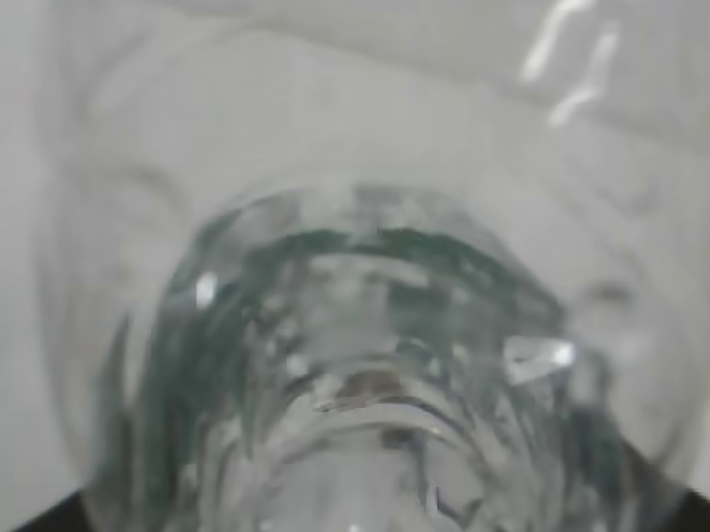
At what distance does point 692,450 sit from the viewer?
13.23 inches

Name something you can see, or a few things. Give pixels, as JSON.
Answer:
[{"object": "bottle", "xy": [391, 347]}]

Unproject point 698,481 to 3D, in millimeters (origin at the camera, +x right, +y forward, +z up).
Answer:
(161, 328, -101)

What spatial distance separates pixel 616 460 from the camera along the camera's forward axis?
0.285 feet

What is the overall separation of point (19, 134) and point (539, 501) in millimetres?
421

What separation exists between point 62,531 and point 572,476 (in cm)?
5.6

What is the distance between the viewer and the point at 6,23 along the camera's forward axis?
50.8 centimetres

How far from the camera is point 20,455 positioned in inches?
11.68

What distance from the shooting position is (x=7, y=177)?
15.91 inches

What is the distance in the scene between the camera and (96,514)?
0.076m

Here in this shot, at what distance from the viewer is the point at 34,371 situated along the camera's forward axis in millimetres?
323

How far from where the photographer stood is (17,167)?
1.347 feet

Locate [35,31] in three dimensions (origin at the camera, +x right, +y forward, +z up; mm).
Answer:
(-230, 506, 169)
